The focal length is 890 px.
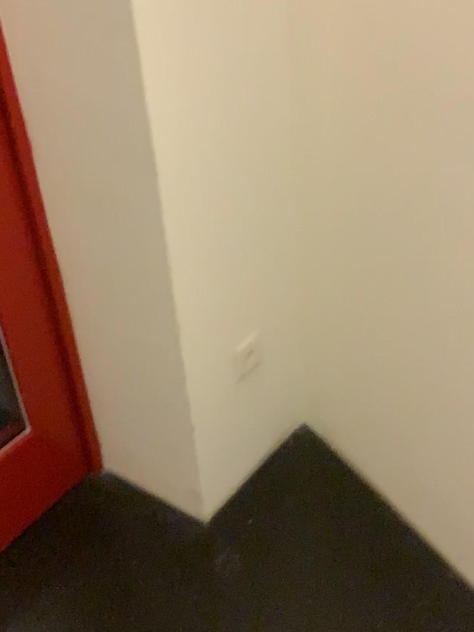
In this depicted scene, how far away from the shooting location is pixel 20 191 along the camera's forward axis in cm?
170

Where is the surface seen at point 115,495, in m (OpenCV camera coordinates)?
(-0.28, 0.41, 2.08)

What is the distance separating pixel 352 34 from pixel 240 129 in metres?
0.27

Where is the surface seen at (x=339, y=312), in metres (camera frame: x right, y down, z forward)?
(0.22, -0.01, 1.90)

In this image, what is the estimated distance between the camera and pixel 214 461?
6.42 ft

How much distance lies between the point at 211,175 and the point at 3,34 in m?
0.43

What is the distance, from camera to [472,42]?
1.24 meters

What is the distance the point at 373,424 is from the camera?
195cm

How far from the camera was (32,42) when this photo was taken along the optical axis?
1.48 meters

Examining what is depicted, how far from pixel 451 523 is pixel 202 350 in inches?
24.2

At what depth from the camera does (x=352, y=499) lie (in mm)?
2033

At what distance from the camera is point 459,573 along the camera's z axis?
1.84m

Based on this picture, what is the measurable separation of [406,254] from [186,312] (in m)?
0.42

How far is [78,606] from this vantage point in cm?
186

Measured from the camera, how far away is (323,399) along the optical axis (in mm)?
2122

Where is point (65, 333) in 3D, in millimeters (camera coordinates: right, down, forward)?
(-367, 36, 1917)
